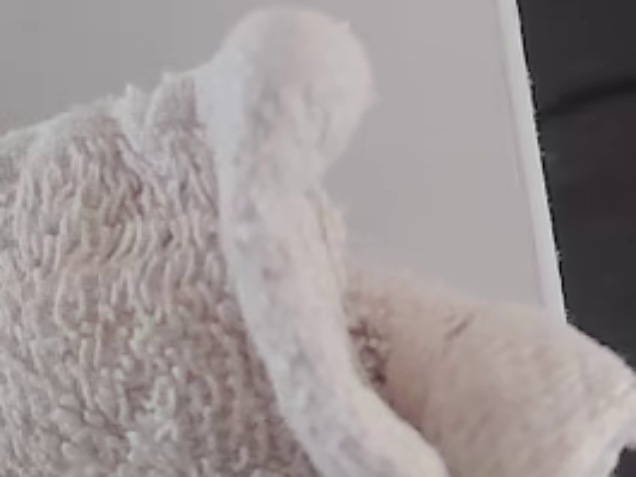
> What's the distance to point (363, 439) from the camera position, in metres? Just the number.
0.096
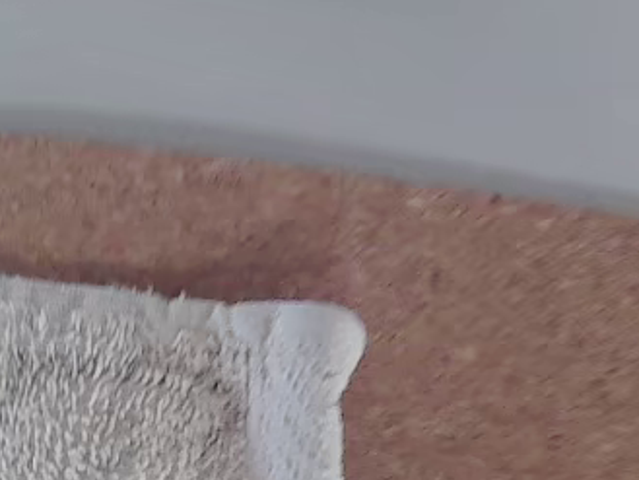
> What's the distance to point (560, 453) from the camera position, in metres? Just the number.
0.145
